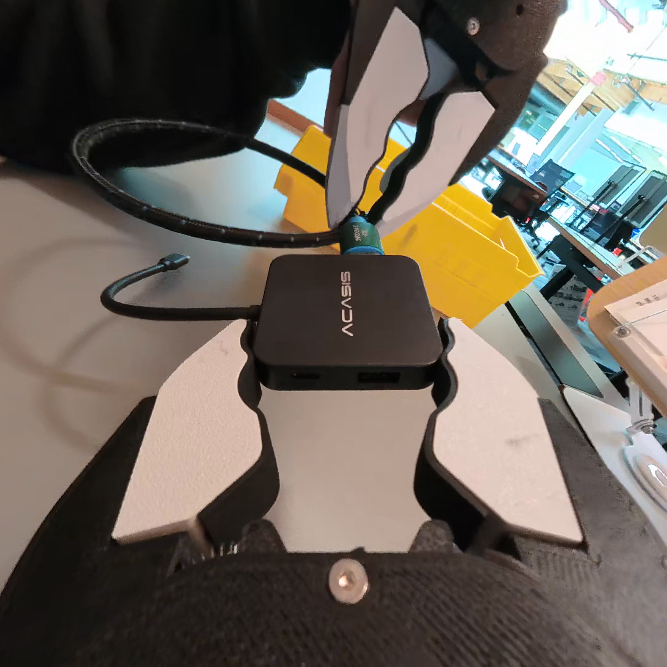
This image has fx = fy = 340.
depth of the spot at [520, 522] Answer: That's 5.9 cm.
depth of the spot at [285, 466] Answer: That's 18.9 cm.
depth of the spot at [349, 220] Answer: That's 17.6 cm.
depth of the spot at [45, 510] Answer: That's 13.5 cm.
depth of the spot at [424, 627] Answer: That's 4.4 cm.
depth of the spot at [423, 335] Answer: That's 11.1 cm.
